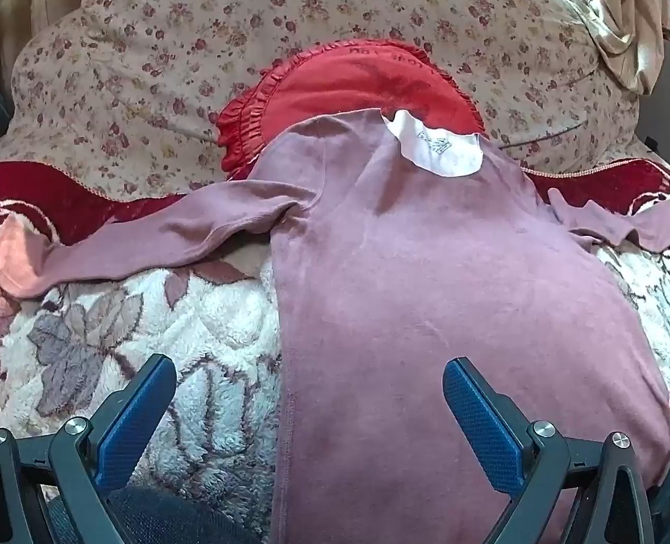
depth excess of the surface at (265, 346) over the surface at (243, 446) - 5 centimeters
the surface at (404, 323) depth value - 22 centimeters
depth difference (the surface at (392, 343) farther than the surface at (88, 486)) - 17 centimeters
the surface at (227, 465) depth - 15 centimeters
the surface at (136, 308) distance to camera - 21 centimeters
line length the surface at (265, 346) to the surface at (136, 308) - 11 centimeters
